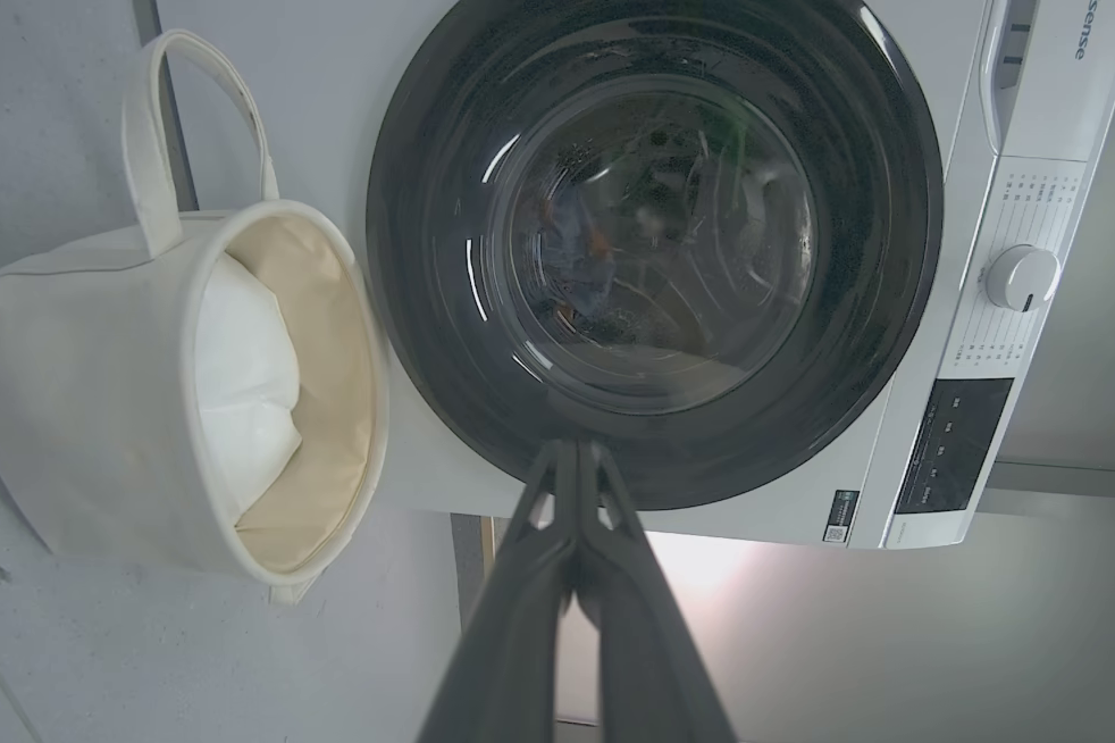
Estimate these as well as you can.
**Tell me if the white dial @ column 1025, row 268 would slide into a 10 cm opening without touching the sides.**
yes

**For this image, determine the depth of the white washing machine @ column 702, row 211. (Unit: centimeters)**
50.5 cm

**For this image, determine the depth of the white dial @ column 1025, row 268. (Unit: centimeters)**
45.1 cm

**Taking depth into account, what's the distance between the white dial @ column 1025, row 268 and the white washing machine @ column 702, row 211? (Unit: centimeters)**
27.6 cm

